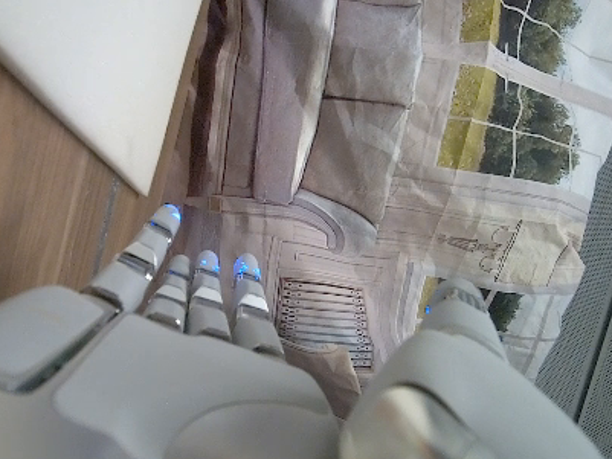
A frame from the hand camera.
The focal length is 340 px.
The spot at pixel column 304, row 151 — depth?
62.6 centimetres.
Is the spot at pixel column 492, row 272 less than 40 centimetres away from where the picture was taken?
No.
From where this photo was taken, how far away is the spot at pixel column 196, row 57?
57.2 centimetres.
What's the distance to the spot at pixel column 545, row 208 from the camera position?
66.1 centimetres.
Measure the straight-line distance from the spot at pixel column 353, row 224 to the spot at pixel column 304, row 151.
15.2 centimetres.
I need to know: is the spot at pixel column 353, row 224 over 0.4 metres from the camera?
Yes.
